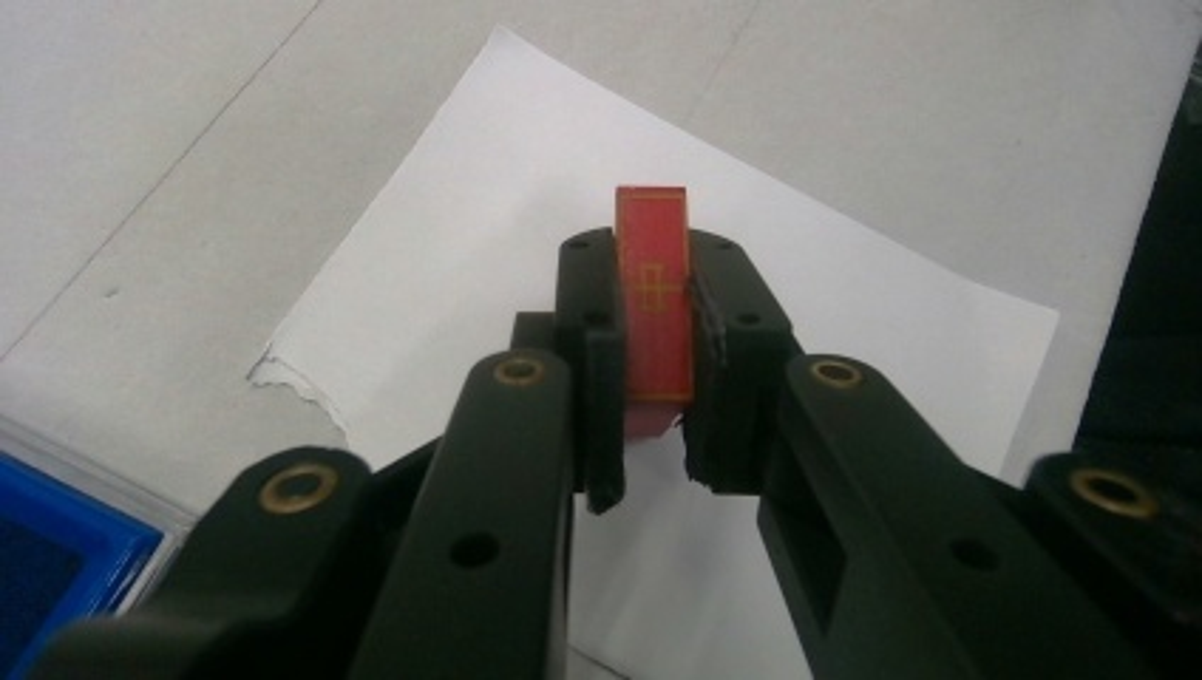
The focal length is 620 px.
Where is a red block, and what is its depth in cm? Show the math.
Position in the image: (653, 213)
Opposite edges: (650, 187), (658, 433)
Apparent size = sqrt((658 - 650)**2 + (433 - 187)**2) = 246 px
Physical size ~ 4.4 cm
Distance = focal length * physical size / apparent size = 620 * 4.4 / 246 = 11.1 cm
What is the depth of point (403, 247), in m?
0.133
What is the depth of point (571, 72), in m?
0.148
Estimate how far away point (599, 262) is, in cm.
10.5
